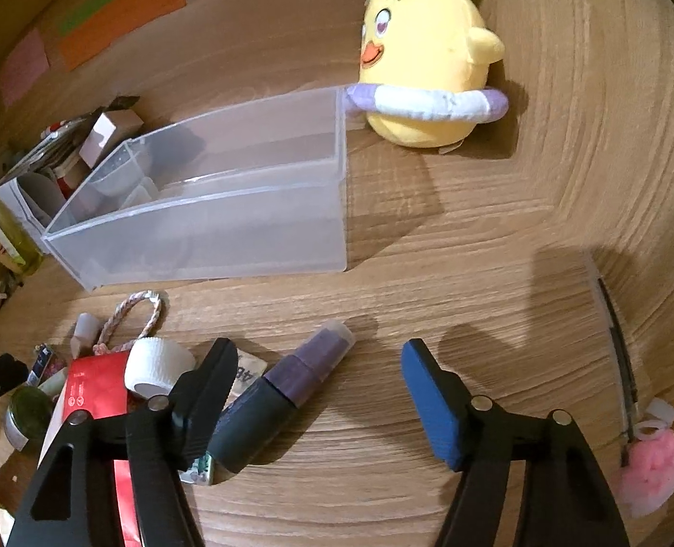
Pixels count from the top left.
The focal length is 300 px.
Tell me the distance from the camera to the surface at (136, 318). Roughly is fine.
Roughly 0.19 m from the viewpoint.
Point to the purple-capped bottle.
(285, 398)
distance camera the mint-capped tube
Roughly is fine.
I'd need a view that shows the mint-capped tube, and this one doesn't.
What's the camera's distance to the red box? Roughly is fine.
Depth: 0.12 m.
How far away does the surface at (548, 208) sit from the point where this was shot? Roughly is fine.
The surface at (548, 208) sits about 0.20 m away.
